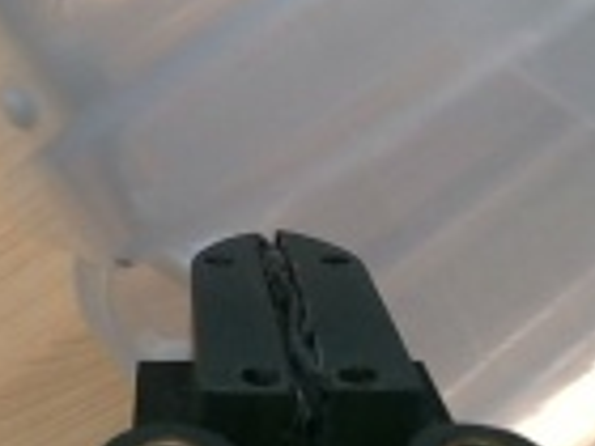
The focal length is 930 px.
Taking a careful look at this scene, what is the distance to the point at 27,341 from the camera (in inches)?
13.12

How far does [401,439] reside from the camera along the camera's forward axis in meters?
0.082

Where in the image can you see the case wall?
[588,133]

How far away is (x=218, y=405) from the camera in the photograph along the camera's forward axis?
8.0 centimetres

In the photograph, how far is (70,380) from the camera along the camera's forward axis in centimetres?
32.2
